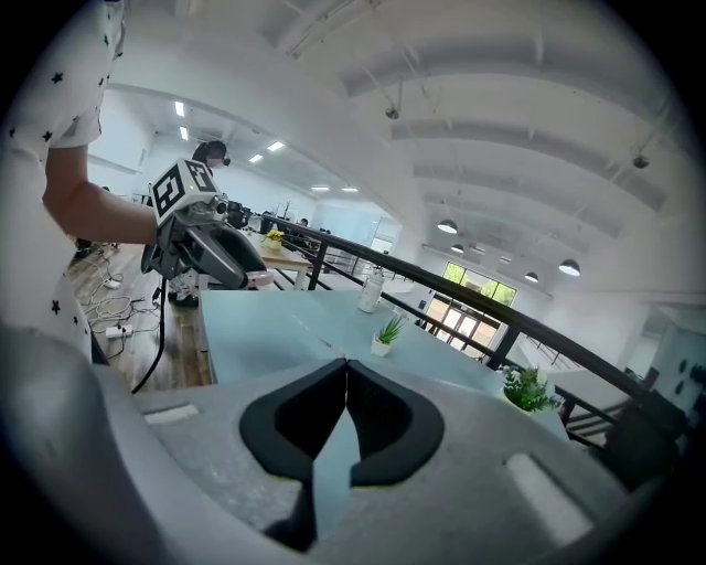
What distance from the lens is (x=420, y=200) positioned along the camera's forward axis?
5010 millimetres

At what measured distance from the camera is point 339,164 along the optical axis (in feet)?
9.474

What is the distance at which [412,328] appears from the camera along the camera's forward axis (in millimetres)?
738

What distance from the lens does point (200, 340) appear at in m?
0.983

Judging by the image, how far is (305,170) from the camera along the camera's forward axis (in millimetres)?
5047

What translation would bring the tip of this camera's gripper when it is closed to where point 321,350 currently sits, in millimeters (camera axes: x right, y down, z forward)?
(-61, 128, 298)

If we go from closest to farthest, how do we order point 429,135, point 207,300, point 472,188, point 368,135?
point 207,300 < point 429,135 < point 368,135 < point 472,188

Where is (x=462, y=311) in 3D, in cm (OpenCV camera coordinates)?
(420.2, 118.8, 540.0)

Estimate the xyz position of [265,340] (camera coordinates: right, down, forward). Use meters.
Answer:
(-0.197, 0.145, 0.360)

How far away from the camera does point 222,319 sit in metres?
0.359

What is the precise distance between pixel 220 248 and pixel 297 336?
31.1 centimetres

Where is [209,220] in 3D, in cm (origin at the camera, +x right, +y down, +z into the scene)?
(-19.6, -8.4, 18.8)

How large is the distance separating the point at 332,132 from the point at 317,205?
3838mm

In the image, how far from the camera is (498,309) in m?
0.611

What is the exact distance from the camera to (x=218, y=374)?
0.738ft

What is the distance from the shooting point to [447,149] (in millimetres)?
2762

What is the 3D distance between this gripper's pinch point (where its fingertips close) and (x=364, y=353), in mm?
380

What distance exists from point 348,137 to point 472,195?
3513mm

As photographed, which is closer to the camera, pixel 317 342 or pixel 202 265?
pixel 202 265

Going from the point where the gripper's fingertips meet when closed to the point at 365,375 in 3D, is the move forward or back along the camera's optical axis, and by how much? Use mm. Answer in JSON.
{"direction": "back", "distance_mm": 21}

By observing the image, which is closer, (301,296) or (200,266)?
(200,266)

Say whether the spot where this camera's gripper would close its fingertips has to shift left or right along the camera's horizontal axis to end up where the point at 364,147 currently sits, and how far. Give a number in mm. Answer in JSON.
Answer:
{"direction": "right", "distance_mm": 348}

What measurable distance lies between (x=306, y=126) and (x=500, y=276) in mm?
6660

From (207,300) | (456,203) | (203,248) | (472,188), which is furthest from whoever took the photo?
(456,203)

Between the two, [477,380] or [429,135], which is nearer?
[477,380]

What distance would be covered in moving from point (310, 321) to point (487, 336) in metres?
6.727

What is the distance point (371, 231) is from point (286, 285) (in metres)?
4.180
